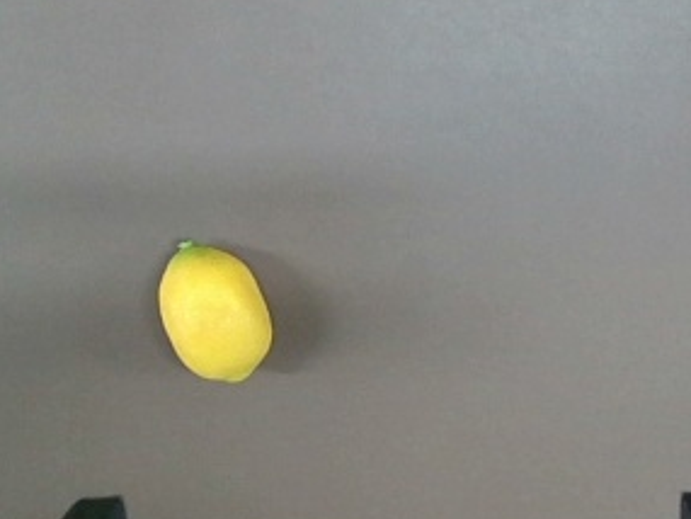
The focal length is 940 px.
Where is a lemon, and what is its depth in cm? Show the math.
Pixel: (216, 326)
Edge pixels: (184, 244), (242, 380)
Size in pixels = √((242 − 184)² + (380 − 244)²) = 148 px
Actual size ≈ 9.1 cm
Distance = focal length × actual size / size in pixels = 940 × 9.1 / 148 = 57.8 cm
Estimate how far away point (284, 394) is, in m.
0.628
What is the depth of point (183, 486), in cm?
63.0
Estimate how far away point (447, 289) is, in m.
0.628
